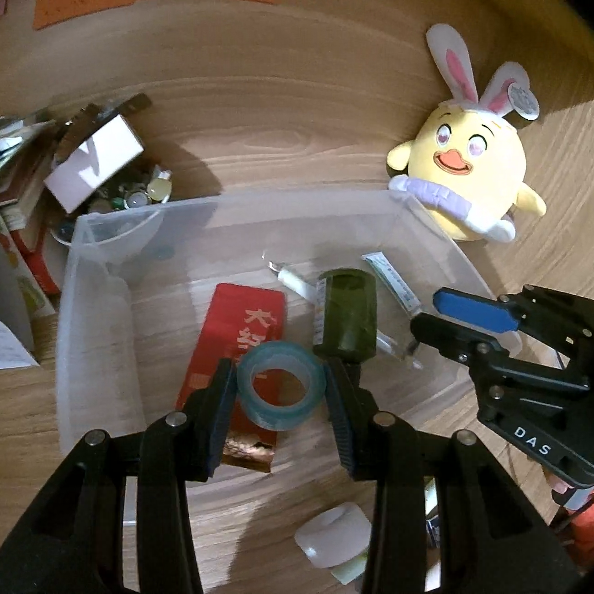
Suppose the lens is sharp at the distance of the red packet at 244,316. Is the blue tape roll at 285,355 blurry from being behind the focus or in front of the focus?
in front of the focus
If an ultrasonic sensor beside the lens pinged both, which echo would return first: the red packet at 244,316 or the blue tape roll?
the blue tape roll
